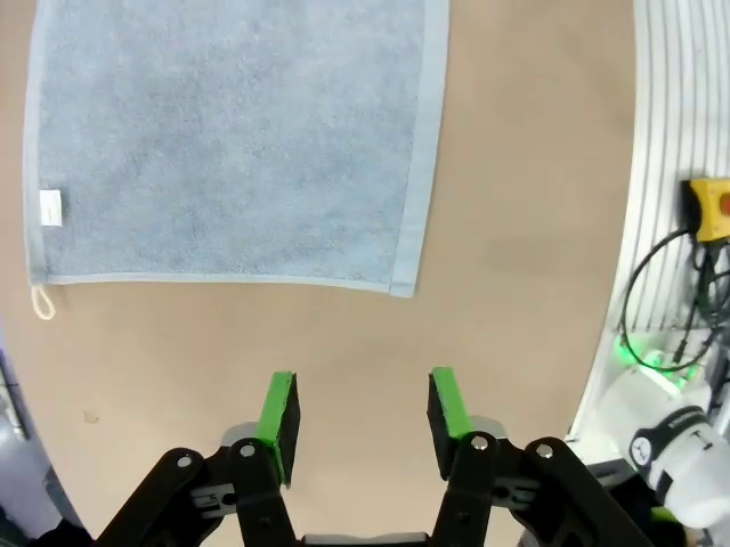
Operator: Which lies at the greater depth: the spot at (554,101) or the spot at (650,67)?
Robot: As for the spot at (554,101) and the spot at (650,67), the farther away is the spot at (650,67).
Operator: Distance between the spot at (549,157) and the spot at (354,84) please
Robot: The 3D distance between the spot at (549,157) and the spot at (354,84) comes to 15.6 cm.
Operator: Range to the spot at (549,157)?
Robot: The photo places the spot at (549,157) at a depth of 28.6 cm.
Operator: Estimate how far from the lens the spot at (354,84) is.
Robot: The spot at (354,84) lies at roughly 26.6 cm from the camera.
